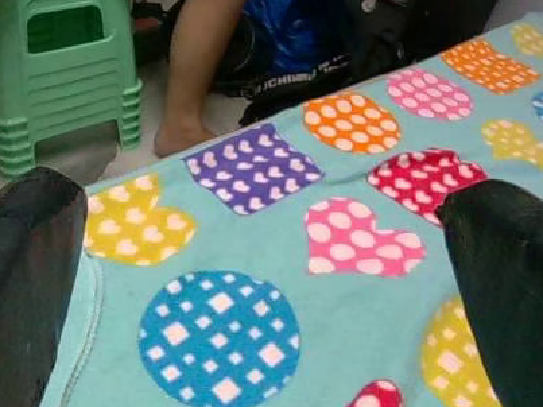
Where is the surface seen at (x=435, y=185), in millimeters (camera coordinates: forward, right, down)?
(683, 197, -23)

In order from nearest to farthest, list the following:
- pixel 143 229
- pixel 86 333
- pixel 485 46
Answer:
1. pixel 86 333
2. pixel 143 229
3. pixel 485 46

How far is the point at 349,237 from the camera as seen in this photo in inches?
23.14

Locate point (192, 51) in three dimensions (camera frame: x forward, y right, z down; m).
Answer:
(1.055, -0.156, -0.297)

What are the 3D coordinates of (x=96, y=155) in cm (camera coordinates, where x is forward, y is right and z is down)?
(120.1, -39.2, -10.7)

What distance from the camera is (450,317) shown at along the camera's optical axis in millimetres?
538

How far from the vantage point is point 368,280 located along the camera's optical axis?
546mm

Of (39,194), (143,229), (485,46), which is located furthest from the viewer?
(485,46)

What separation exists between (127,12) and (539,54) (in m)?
0.759

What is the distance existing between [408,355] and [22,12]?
81.4cm

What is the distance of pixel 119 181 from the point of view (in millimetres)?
574

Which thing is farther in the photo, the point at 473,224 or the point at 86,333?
the point at 86,333

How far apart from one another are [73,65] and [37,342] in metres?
1.041

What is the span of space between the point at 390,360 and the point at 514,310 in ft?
1.399

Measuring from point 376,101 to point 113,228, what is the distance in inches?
17.13

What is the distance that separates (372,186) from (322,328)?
0.717 feet

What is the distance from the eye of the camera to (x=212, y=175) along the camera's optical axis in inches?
24.16

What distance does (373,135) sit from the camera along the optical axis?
73.4 cm

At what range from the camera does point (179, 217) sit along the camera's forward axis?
55.9 cm

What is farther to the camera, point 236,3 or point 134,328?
point 236,3

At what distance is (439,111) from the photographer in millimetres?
808

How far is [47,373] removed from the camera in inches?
3.33

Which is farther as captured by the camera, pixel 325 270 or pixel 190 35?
pixel 190 35
